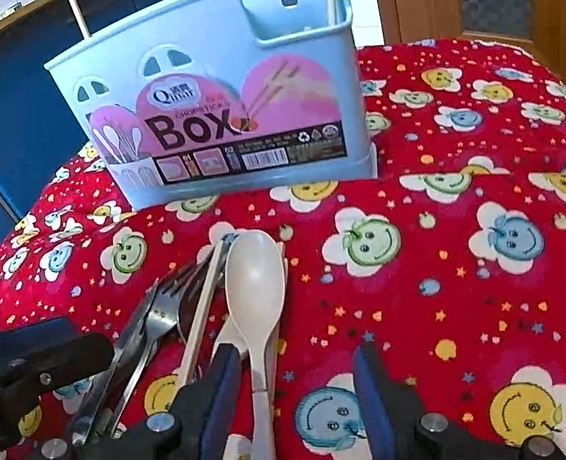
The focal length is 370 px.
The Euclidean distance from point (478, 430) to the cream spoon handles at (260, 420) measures 8 cm.
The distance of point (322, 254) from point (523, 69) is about 30 cm.
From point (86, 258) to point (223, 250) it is 11 cm.
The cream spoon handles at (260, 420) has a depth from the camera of 12 cm.
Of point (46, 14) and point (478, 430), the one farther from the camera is point (46, 14).
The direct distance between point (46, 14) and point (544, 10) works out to 137 cm.
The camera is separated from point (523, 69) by 28 cm.
